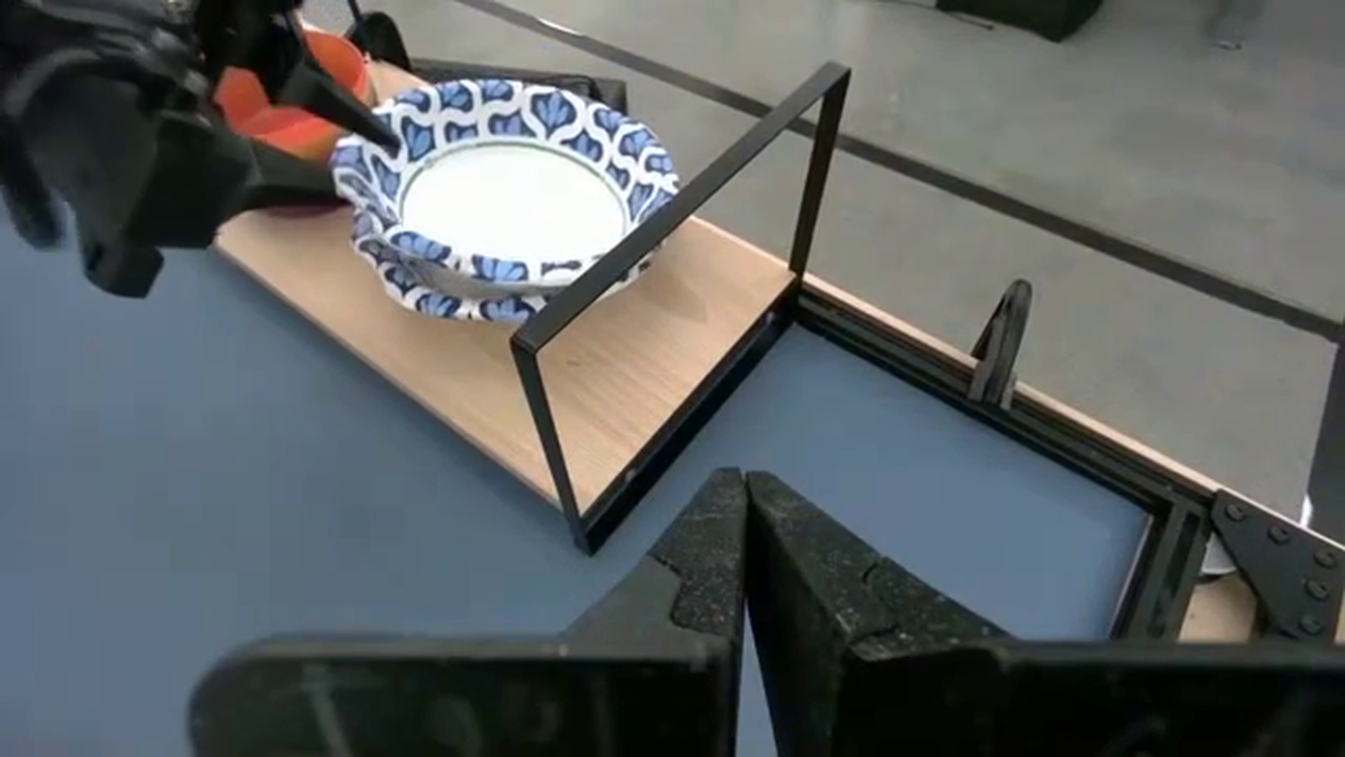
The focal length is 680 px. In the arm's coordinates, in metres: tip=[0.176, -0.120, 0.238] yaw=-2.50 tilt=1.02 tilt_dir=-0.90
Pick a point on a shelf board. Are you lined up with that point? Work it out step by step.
Shelf board: pixel (673, 360)
Where the gripper would land, going straight down: below the image
Offset right in the image ~ -0.026 m
Offset up in the image ~ 0.199 m
Image right, in the arm's axes = (cos(yaw), sin(yaw)) = (cos(-2.50), sin(-2.50)) = (-0.801, -0.598)
Image up, in the arm's axes = (-sin(yaw), cos(yaw)) = (0.598, -0.801)
Move = offset right * image right + offset up * image up = -0.026 * (-0.801, -0.598) + 0.199 * (0.598, -0.801) = (0.140, -0.144) m
Goal = tip + move = (0.176, -0.120) + (0.140, -0.144) = (0.316, -0.264) m
Length of the move = sqrt(0.140**2 + (-0.144)**2) = 0.201 m
Lined up (within 0.02 m)? 0.201 >= 0.02, so no
